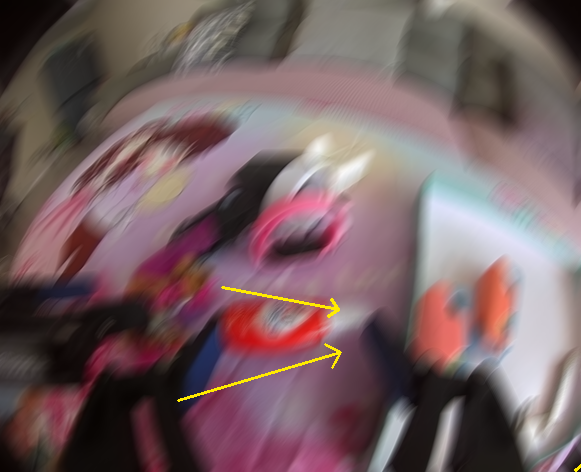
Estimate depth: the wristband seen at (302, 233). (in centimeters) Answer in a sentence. The camera sees the wristband seen at (302, 233) at a depth of 16.8 centimeters.
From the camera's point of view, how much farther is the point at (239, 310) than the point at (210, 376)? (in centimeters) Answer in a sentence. Relative to the camera, the point at (239, 310) is deeper than the point at (210, 376) by 2.4 centimeters.
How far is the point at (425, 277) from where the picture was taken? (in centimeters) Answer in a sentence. In this image, the depth of the point at (425, 277) is roughly 14.3 centimeters.
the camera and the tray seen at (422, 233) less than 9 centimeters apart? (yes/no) no
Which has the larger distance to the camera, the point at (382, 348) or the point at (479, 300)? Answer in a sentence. In terms of distance to the camera, between the point at (382, 348) and the point at (479, 300) the larger belongs to the point at (479, 300).
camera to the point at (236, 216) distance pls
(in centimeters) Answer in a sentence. The distance from the camera to the point at (236, 216) is 15.1 centimeters.
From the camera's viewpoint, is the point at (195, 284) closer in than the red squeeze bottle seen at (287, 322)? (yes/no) no
